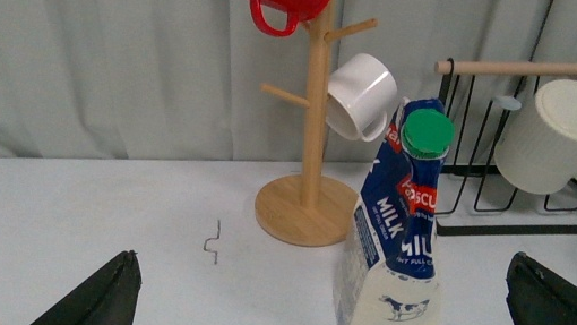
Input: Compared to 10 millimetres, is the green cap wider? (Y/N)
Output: Y.
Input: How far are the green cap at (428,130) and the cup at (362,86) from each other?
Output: 195 millimetres or so.
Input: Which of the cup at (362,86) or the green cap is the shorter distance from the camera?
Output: The green cap, by the look of it.
